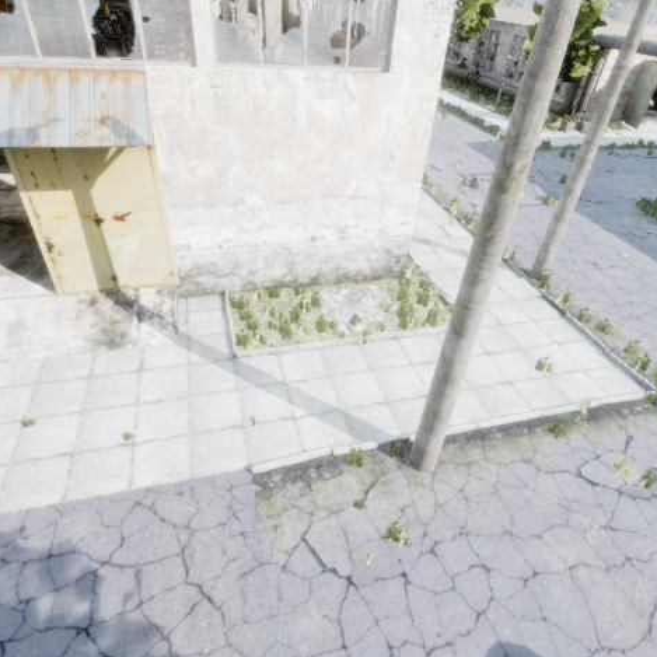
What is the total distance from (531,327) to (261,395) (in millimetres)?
7424

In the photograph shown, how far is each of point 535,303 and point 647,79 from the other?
28.4m

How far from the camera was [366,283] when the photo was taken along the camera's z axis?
518 inches

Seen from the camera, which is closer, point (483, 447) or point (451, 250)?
point (483, 447)

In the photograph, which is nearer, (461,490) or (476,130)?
(461,490)

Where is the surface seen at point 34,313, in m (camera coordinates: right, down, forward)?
(-6.96, -0.36, 10.70)

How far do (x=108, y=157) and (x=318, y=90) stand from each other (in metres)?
4.71

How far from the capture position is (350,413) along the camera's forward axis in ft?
30.0

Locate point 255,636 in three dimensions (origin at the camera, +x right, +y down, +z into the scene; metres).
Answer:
(-0.97, 4.12, 5.93)

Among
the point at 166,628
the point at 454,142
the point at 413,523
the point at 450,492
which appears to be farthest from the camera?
the point at 454,142

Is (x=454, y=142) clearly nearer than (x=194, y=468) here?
No

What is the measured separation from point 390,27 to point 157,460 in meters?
9.90

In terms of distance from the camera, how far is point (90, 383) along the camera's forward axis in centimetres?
942

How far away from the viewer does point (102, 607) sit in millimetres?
6119

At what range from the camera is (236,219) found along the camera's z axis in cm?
1111

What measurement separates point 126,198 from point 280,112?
155 inches

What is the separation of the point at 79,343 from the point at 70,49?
3028 cm

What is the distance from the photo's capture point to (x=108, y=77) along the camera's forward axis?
852 cm

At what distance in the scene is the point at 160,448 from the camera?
26.9 ft

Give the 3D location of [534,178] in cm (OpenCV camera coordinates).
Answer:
(996, -723, 2167)

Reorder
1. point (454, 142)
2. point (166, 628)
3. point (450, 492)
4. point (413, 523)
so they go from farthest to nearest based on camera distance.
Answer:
point (454, 142) → point (450, 492) → point (413, 523) → point (166, 628)

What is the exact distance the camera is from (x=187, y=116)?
9500mm

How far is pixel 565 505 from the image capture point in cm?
774
